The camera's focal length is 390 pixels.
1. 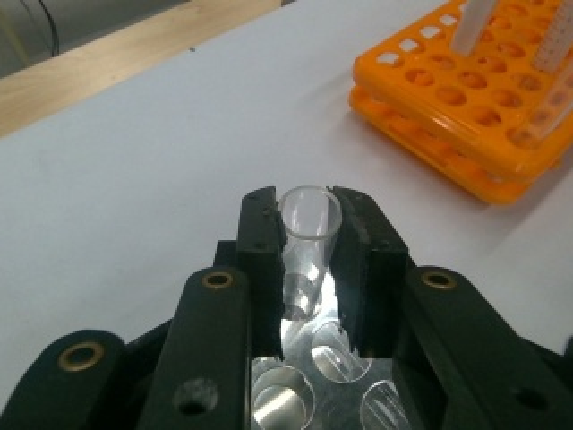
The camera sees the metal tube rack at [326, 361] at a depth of 10.2 centimetres.
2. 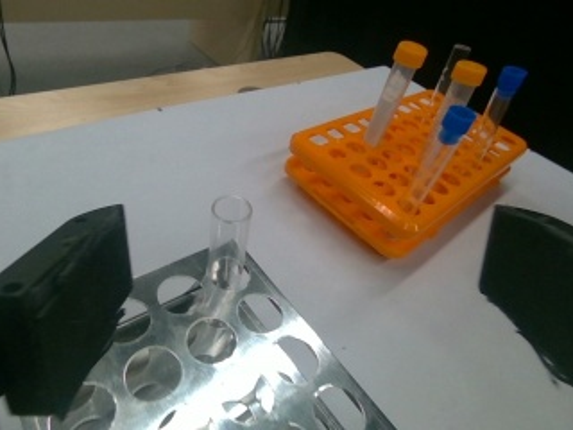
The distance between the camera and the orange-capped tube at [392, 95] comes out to 29.9 centimetres.
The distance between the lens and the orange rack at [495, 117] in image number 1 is 22.4 centimetres.
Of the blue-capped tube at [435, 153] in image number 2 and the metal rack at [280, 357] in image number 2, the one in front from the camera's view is the metal rack.
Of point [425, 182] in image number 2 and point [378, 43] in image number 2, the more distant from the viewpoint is point [378, 43] in image number 2.
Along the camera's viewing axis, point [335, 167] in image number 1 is 26.0 centimetres out.
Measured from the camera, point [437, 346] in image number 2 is 25.9 centimetres away.
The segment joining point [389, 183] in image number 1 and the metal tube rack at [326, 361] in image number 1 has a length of 17.2 centimetres.
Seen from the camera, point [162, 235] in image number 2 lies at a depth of 26.8 centimetres.
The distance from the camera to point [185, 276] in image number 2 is 16.4 centimetres.
